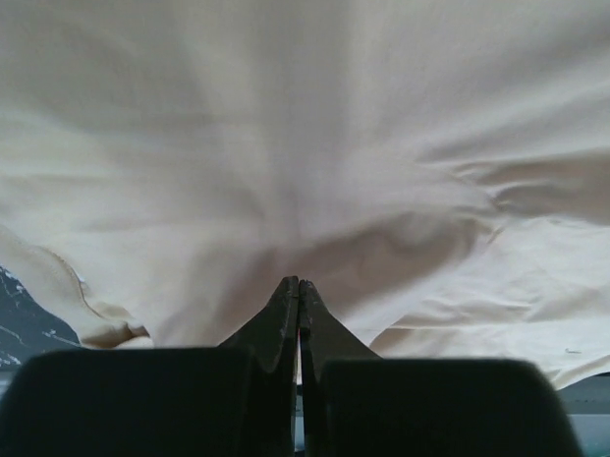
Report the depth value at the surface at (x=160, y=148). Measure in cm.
Approx. 13.6 centimetres.
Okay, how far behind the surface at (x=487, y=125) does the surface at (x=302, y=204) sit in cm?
Approx. 3.0 centimetres.
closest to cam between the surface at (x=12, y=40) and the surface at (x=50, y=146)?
The surface at (x=12, y=40).
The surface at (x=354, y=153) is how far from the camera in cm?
Approx. 13.6 centimetres.
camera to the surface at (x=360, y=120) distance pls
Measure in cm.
Approx. 12.6 centimetres.
